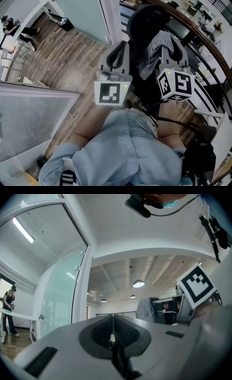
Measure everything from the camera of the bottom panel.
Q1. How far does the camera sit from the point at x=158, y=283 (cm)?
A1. 519.5 cm

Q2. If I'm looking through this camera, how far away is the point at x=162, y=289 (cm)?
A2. 525.7 cm

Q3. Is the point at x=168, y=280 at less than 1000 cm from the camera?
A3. yes

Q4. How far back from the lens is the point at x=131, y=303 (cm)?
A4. 557.7 cm

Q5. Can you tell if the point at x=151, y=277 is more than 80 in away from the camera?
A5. yes

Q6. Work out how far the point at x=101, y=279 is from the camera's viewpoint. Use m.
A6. 4.076 m

